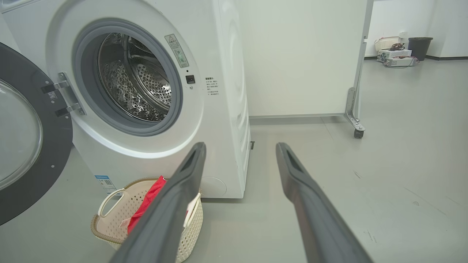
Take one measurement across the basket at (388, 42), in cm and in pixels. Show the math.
Real size ≈ 29.6 cm
Edge pixels: (375, 45), (398, 40)
Size in pixels = √((398 - 375)² + (45 - 40)²) = 24 px
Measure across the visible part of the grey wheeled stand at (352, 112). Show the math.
Real size ≈ 25.1 cm
Edge pixels: (348, 93), (358, 138)
Size in pixels = √((358 - 348)² + (138 - 93)²) = 46 px
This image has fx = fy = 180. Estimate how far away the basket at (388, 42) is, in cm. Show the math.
Depth = focal length · real size / size in pixels = 180 · 29.6 / 24 = 222.0 cm
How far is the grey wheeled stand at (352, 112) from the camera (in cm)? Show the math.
Depth = focal length · real size / size in pixels = 180 · 25.1 / 46 = 98.2 cm
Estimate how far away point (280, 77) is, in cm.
99.2
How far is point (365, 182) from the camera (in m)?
0.674
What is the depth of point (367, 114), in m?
1.141
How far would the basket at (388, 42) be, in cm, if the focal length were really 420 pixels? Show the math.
Depth = focal length · real size / size in pixels = 420 · 29.6 / 24 = 518.0 cm
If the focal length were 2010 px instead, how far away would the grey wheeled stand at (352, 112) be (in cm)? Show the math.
Depth = focal length · real size / size in pixels = 2010 · 25.1 / 46 = 1096.8 cm
